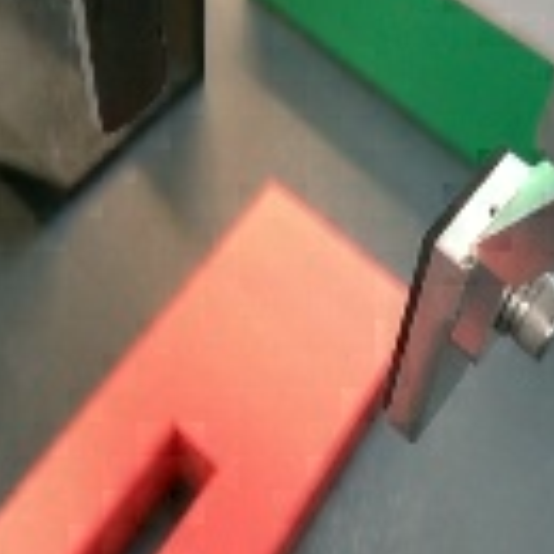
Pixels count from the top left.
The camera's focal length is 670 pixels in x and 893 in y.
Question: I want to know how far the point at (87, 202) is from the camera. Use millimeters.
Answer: Seen from the camera, the point at (87, 202) lies at a depth of 256 mm.

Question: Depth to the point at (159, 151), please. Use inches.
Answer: The distance from the camera to the point at (159, 151) is 10.7 in.

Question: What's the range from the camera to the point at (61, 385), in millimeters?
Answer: Along the camera's viewing axis, the point at (61, 385) is 219 mm out.

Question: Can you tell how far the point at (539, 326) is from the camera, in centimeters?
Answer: Relative to the camera, the point at (539, 326) sits at a depth of 11.4 cm.

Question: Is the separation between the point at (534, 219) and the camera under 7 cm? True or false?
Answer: False.

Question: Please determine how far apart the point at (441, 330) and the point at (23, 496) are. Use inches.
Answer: The vector from the point at (441, 330) to the point at (23, 496) has a length of 4.7 in.

